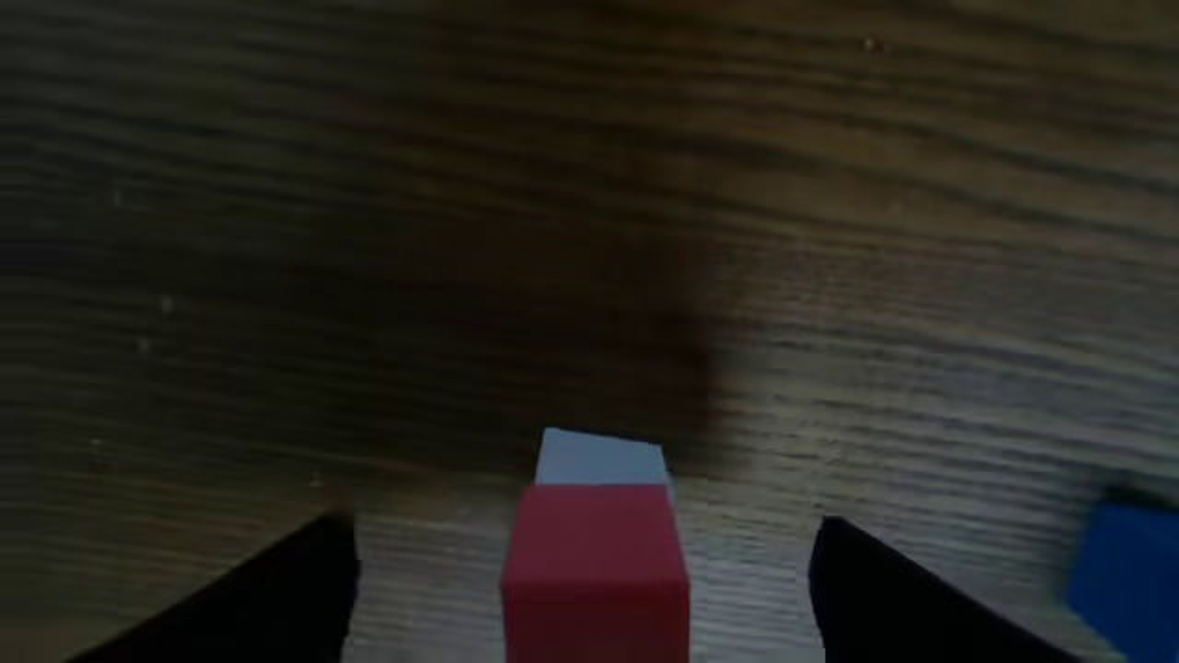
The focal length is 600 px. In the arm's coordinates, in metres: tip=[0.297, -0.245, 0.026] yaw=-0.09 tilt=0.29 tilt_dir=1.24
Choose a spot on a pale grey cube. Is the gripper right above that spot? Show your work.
Pale grey cube: pixel (603, 457)
Going straight down, the gripper lands at: (578, 553)
Offset right in the image ≈ 0.006 m
Offset up in the image ≈ 0.006 m
Image right, in the arm's axes = (cos(yaw), sin(yaw)) = (cos(-0.09), sin(-0.09)) = (0.996, -0.090)
Image up, in the arm's axes = (-sin(yaw), cos(yaw)) = (0.090, 0.996)
Move = offset right × image right + offset up × image up = 0.006 × (0.996, -0.090) + 0.006 × (0.090, 0.996) = (0.007, 0.005) m
Target = tip + move = (0.297, -0.245) + (0.007, 0.005) = (0.304, -0.240) m
Length of the move = √(0.007² + 0.005²) = 0.009 m
Lined up (within 0.02 m)? 0.009 < 0.02, so yes
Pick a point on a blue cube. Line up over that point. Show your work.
Blue cube: pixel (1124, 571)
Going straight down, the gripper lands at: (578, 553)
Offset right in the image ≈ 0.113 m
Offset up in the image ≈ -0.019 m
Image right, in the arm's axes = (cos(yaw), sin(yaw)) = (cos(-0.09), sin(-0.09)) = (0.996, -0.090)
Image up, in the arm's axes = (-sin(yaw), cos(yaw)) = (0.090, 0.996)
Move = offset right × image right + offset up × image up = 0.113 × (0.996, -0.090) + (-0.019) × (0.090, 0.996) = (0.111, -0.029) m
Target = tip + move = (0.297, -0.245) + (0.111, -0.029) = (0.408, -0.274) m
Length of the move = √(0.111² + (-0.029)²) = 0.115 m
Lined up already (within 0.02 m)? 0.115 ≥ 0.02, so no
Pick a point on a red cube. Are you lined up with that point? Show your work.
Red cube: pixel (597, 575)
Going straight down, the gripper lands at: (578, 553)
Offset right in the image ≈ 0.003 m
Offset up in the image ≈ 0.006 m, after correcting for the viewing angle (in raw pixels, the point is below the landing spot)
Image right, in the arm's axes = (cos(yaw), sin(yaw)) = (cos(-0.09), sin(-0.09)) = (0.996, -0.090)
Image up, in the arm's axes = (-sin(yaw), cos(yaw)) = (0.090, 0.996)
Move = offset right × image right + offset up × image up = 0.003 × (0.996, -0.090) + 0.006 × (0.090, 0.996) = (0.004, 0.006) m
Target = tip + move = (0.297, -0.245) + (0.004, 0.006) = (0.301, -0.239) m
Length of the move = √(0.004² + 0.006²) = 0.007 m
Lined up (within 0.02 m)? 0.007 < 0.02, so yes
